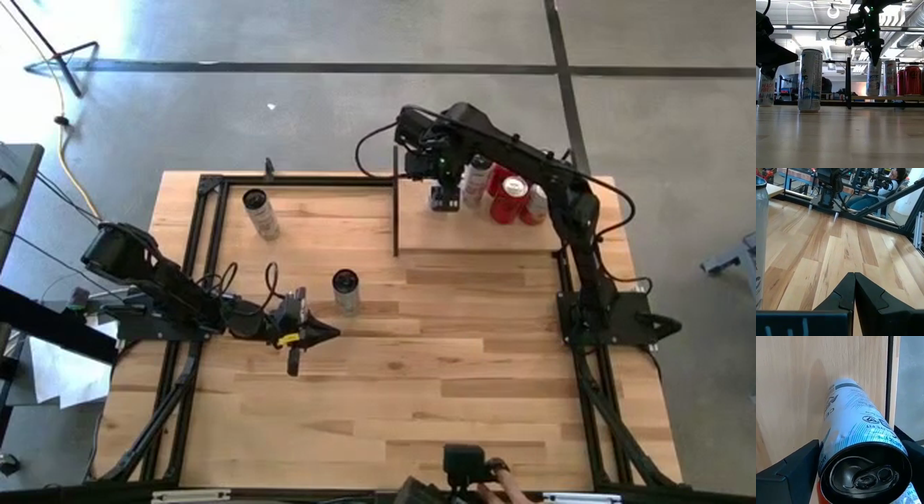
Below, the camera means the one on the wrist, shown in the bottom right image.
Q1. Determine the vertical component, in the gripper camera image, of the upright can located at [856, 425]'s offset from the gripper's pointing line. Round it.
A1. Up 2 cm.

